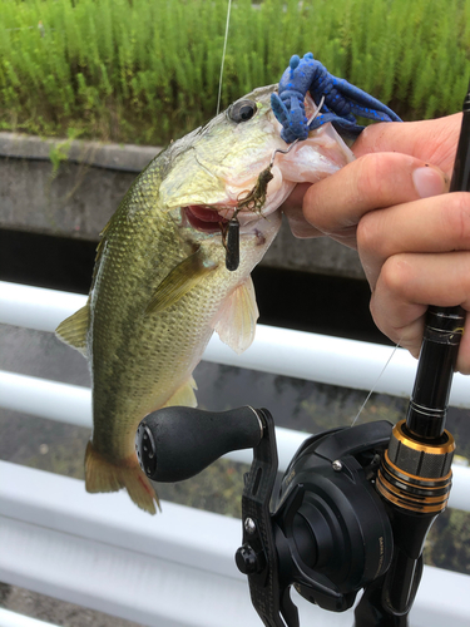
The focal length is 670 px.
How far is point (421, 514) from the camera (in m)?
0.16
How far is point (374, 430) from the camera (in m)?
0.19
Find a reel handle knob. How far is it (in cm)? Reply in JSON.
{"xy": [192, 439], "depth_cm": 16.1}
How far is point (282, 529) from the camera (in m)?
0.17
